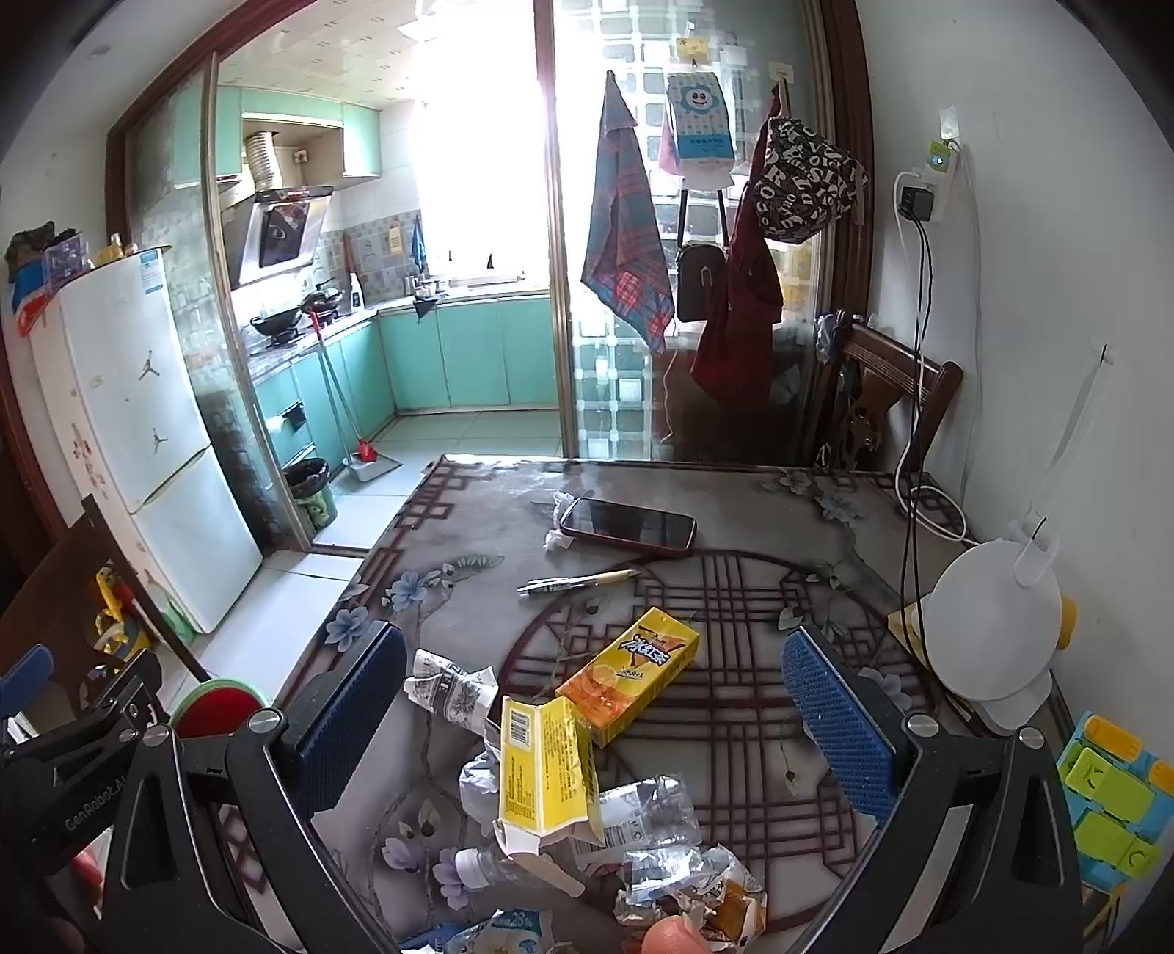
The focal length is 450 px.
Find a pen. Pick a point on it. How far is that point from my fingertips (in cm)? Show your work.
Where the fingertips would meet: at (592, 620), depth ≈ 12.9 cm
Pen: at (577, 581), depth ≈ 49.9 cm
Ahead = object depth − fingertip depth = 49.9 − 12.9 = 37.0 cm
Right of the fingertips ≈ -1.4 cm
Down from the fingertips ≈ 5.9 cm
Distance = √(ahead² + right² + down²) = √(37.0² + (-1.4)² + 5.9²) = 37.5 cm
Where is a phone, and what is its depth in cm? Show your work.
Location: (627, 522)
Edges: (563, 515), (693, 538)
Apparent size = √((693 − 563)² + (538 − 515)²) = 132 px
True size ≈ 17.0 cm
Distance from the camera = focal length × true size ÷ apparent size = 450 × 17.0 ÷ 132 = 58.0 cm
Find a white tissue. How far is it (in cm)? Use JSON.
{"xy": [558, 539], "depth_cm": 55.9}
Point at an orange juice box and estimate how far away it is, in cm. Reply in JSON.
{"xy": [631, 664], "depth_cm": 36.9}
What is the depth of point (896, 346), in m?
0.720
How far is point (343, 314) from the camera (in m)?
2.363
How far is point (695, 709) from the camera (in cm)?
36.4
